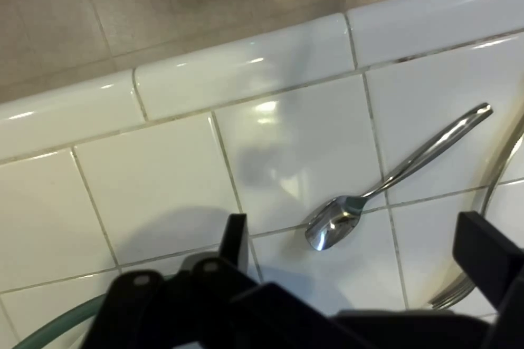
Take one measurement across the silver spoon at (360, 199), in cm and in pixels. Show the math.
Real span: about 14.0 cm
Opposite edges: (309, 242), (455, 120)
Span in pixels = sqrt((455 - 309)^2 + (242 - 120)^2) = 190 px
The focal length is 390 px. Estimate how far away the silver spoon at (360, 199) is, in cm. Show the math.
Depth = focal length * real span / span in pixels = 390 * 14.0 / 190 = 28.7 cm
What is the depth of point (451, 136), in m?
0.28
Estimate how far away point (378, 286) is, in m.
0.32
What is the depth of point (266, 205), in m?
0.30
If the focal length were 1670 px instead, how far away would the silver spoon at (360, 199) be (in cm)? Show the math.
Depth = focal length * real span / span in pixels = 1670 * 14.0 / 190 = 123.1 cm
